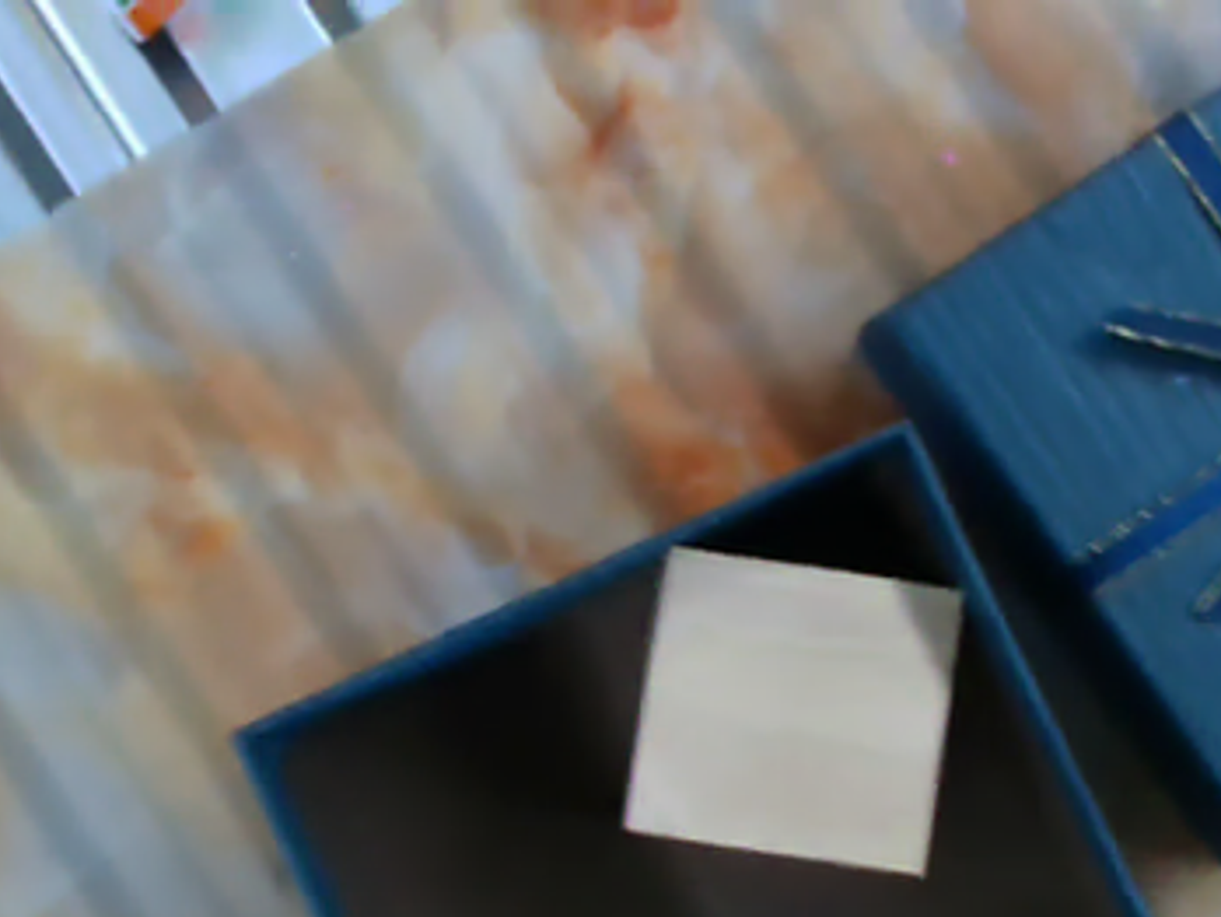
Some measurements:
1. Without touching the camera, which way should the square block at (x=802, y=652) be moved sideways so that it's centred horizontally in the frame? Answer in JSON.
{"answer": "left"}
2. Is the square block at (x=802, y=652) less broad than 0.11 m? Answer in JSON.
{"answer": true}
